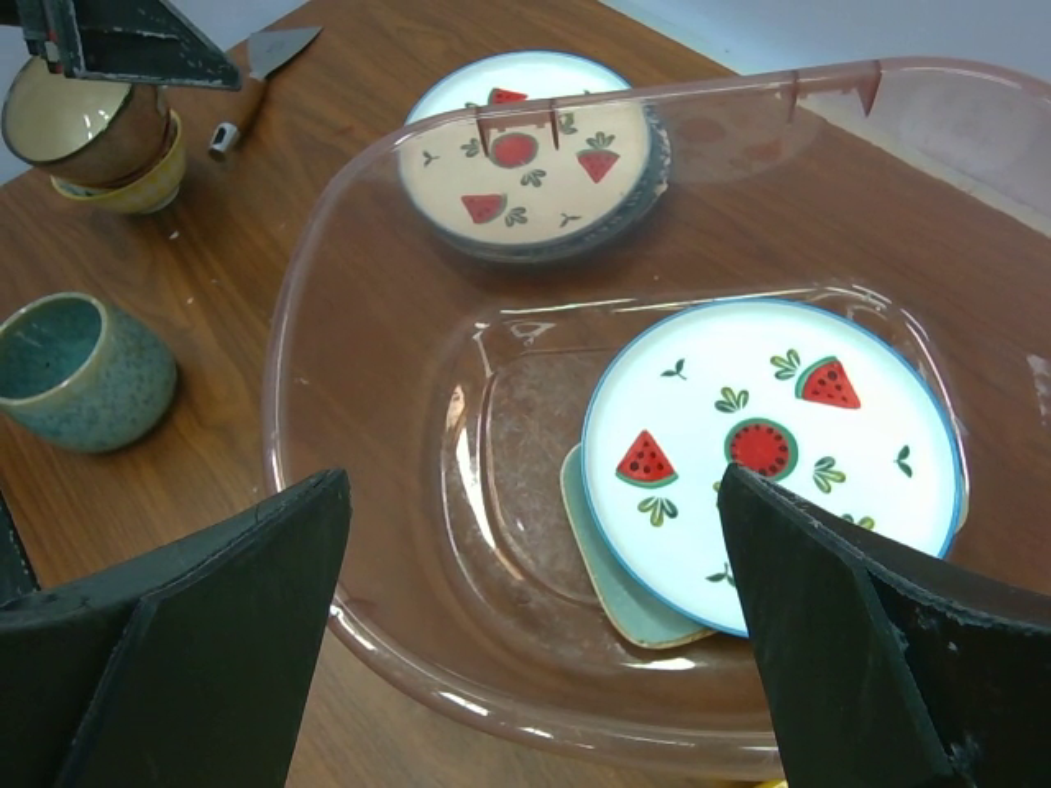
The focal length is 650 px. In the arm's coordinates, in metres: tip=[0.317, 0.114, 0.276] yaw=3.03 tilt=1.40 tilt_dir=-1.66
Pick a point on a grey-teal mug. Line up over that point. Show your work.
Grey-teal mug: at (86, 373)
Spot straight below the gripper: (597, 657)
Offset right in the picture ≈ -0.323 m
Offset up in the picture ≈ 0.168 m
Picture right, in the arm's axes = (cos(yaw), sin(yaw)) = (cos(3.03), sin(3.03)) = (-0.994, 0.111)
Picture up, in the arm's axes = (-sin(yaw), cos(yaw)) = (-0.111, -0.994)
Move = offset right × picture right + offset up × picture up = -0.323 × (-0.994, 0.111) + 0.168 × (-0.111, -0.994) = (0.302, -0.203) m
New position = tip + move = (0.317, 0.114) + (0.302, -0.203) = (0.619, -0.089) m
Length of the move = √(0.302² + (-0.203)²) = 0.364 m
Lined up before moving (within 0.02 m)? 0.364 ≥ 0.02, so no
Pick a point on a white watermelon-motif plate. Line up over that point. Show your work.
White watermelon-motif plate: at (782, 389)
Spot straight below the gripper: (597, 657)
Offset right in the picture ≈ 0.121 m
Offset up in the picture ≈ 0.144 m
Picture right, in the arm's axes = (cos(yaw), sin(yaw)) = (cos(3.03), sin(3.03)) = (-0.994, 0.111)
Picture up, in the arm's axes = (-sin(yaw), cos(yaw)) = (-0.111, -0.994)
Move = offset right × picture right + offset up × picture up = 0.121 × (-0.994, 0.111) + 0.144 × (-0.111, -0.994) = (-0.136, -0.130) m
New position = tip + move = (0.317, 0.114) + (-0.136, -0.130) = (0.181, -0.016) m
Length of the move = √((-0.136)² + (-0.130)²) = 0.188 m
Lined up before moving (within 0.02 m)? 0.188 ≥ 0.02, so no
